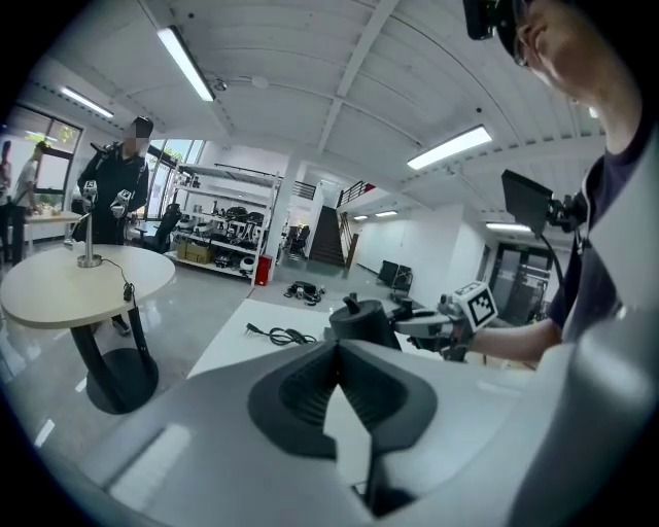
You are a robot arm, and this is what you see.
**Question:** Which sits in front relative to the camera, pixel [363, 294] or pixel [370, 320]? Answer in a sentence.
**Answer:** When pixel [363, 294] and pixel [370, 320] are compared by distance to the camera, the closer is pixel [370, 320].

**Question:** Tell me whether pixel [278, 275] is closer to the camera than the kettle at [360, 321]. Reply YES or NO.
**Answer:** NO

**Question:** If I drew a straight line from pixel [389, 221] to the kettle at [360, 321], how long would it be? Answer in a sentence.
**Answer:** The actual distance between pixel [389, 221] and the kettle at [360, 321] is close to 5.69 m.

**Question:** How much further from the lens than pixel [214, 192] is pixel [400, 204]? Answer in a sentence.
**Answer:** Measured from the camera, pixel [400, 204] sits behind pixel [214, 192] by 2.24 m.

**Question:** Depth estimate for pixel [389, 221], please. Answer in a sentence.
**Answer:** Looking through the camera, pixel [389, 221] is about 5.29 m away.

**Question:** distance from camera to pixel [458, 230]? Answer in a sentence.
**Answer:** The range from the camera to pixel [458, 230] is 2.84 m.

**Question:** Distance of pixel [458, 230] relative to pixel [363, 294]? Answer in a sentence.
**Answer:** The direct distance between pixel [363, 294] and pixel [458, 230] works out to 2.67 m.

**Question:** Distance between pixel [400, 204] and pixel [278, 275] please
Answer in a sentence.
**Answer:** The segment joining pixel [400, 204] and pixel [278, 275] has a length of 4.01 m.

